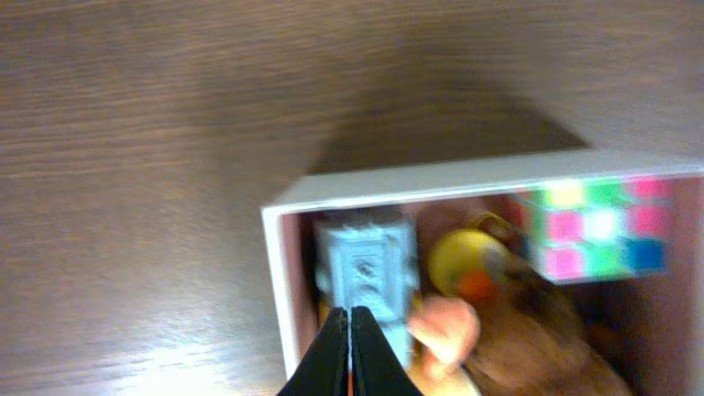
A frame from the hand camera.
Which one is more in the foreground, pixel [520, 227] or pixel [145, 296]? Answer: pixel [520, 227]
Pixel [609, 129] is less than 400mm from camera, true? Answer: yes
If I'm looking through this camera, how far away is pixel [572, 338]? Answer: 180mm
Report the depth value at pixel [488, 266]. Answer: 228mm
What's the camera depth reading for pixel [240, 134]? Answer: 235mm
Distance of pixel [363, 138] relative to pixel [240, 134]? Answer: 81mm
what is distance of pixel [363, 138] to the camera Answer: 231mm
